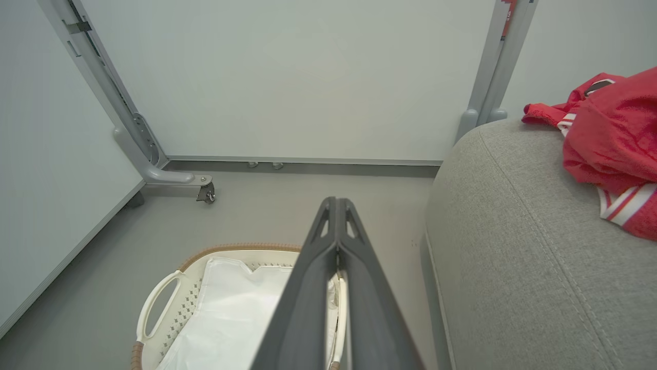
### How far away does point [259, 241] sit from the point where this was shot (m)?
0.695

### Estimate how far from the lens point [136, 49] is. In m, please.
0.661

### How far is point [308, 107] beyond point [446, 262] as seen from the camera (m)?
0.318

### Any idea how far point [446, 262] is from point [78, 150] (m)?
0.871

